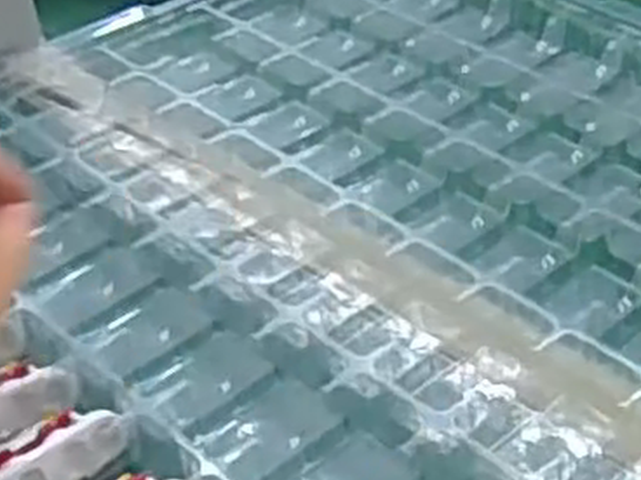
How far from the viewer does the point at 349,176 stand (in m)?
0.584

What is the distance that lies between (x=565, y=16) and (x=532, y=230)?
0.583 feet

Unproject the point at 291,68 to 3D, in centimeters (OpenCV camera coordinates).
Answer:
(-1.6, -9.9, 66.0)

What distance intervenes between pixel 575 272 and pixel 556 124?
12.1 cm

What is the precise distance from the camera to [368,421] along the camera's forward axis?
1.449ft

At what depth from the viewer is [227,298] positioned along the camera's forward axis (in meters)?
0.500

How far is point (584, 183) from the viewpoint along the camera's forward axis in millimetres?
576

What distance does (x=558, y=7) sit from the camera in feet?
2.171

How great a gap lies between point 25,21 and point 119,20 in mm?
67

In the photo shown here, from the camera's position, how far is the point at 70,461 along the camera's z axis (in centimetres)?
43.6

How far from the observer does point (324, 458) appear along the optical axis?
0.435m

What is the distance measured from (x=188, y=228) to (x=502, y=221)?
14.9cm

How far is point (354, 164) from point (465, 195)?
62 millimetres

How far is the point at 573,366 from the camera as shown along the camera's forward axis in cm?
44.9

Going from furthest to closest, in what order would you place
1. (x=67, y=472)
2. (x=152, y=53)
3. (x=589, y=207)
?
(x=152, y=53) → (x=589, y=207) → (x=67, y=472)

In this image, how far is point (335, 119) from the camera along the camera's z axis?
24.91 inches

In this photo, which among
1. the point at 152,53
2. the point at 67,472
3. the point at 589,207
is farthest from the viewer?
the point at 152,53

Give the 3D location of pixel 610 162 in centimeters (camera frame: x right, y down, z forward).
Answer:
(15.1, -4.1, 57.4)

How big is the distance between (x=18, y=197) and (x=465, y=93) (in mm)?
274

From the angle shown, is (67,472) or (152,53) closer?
(67,472)

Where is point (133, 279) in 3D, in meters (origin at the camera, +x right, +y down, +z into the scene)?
(-0.085, 0.018, 0.525)
